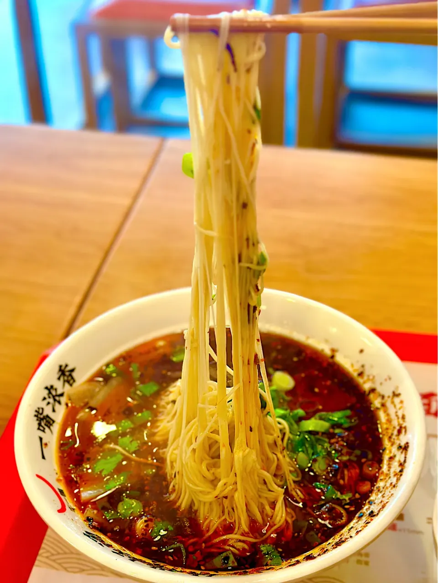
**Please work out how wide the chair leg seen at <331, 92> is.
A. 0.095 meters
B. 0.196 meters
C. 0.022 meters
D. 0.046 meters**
D. 0.046 meters

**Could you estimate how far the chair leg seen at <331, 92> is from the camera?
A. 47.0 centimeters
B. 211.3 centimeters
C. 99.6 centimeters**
B. 211.3 centimeters

